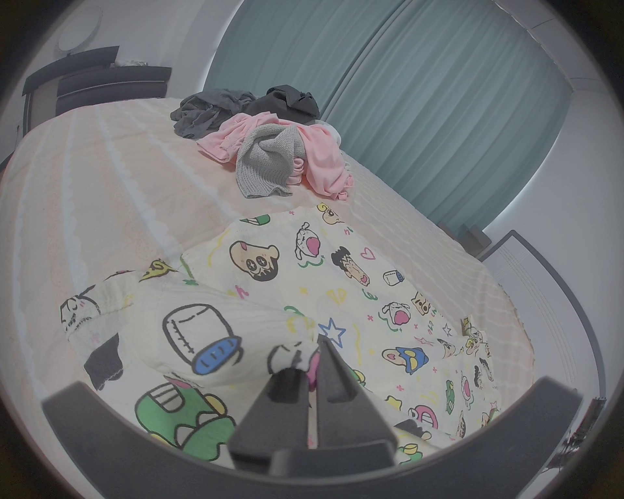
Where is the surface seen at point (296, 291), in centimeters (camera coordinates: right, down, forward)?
(-1.3, 3.7, 14.6)

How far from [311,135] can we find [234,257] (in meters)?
0.260

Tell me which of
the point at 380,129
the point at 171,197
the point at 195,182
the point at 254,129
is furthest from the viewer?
the point at 380,129

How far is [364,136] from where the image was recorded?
1.161 m

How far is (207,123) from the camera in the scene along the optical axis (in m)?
0.264

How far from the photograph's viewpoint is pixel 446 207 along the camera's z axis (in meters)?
1.226

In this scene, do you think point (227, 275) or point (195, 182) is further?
point (195, 182)

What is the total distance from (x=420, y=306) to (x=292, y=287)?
0.213 m

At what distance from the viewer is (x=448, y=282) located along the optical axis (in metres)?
0.397

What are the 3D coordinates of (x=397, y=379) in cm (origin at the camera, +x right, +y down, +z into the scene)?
(8.2, 12.4, 12.4)

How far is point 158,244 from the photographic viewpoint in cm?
10.9

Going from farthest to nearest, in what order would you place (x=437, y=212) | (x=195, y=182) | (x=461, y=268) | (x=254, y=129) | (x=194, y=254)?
(x=437, y=212)
(x=461, y=268)
(x=254, y=129)
(x=195, y=182)
(x=194, y=254)

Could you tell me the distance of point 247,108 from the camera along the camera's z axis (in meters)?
0.295

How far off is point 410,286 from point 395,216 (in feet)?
1.214

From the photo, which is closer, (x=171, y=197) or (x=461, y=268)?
(x=171, y=197)

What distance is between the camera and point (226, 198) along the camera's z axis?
187 mm

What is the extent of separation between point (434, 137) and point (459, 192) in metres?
0.508

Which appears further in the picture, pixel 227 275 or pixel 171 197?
pixel 171 197

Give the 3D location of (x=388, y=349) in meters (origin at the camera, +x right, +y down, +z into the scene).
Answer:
(0.078, 0.100, 0.145)

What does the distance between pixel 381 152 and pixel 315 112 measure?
1078 millimetres

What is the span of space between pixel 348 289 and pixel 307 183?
21.8 centimetres

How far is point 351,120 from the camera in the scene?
1.122m

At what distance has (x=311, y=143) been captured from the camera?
0.266 metres
